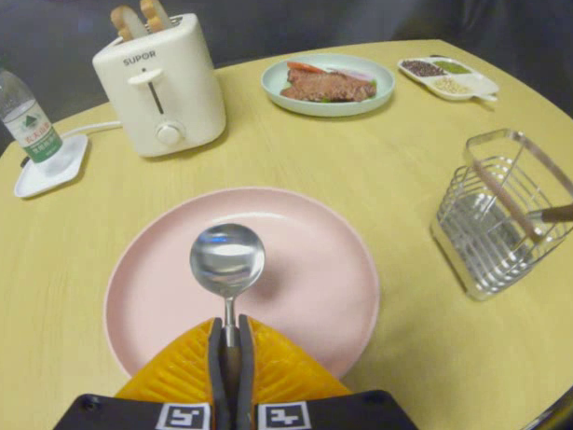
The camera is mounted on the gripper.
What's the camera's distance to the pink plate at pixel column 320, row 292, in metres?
approximately 0.225 metres
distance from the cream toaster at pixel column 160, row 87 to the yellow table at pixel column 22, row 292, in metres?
approximately 0.310 metres
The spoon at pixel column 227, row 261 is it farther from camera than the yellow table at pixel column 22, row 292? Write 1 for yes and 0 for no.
0
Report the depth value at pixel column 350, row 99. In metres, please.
approximately 0.356 metres
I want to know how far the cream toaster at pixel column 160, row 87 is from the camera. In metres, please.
approximately 0.277 metres
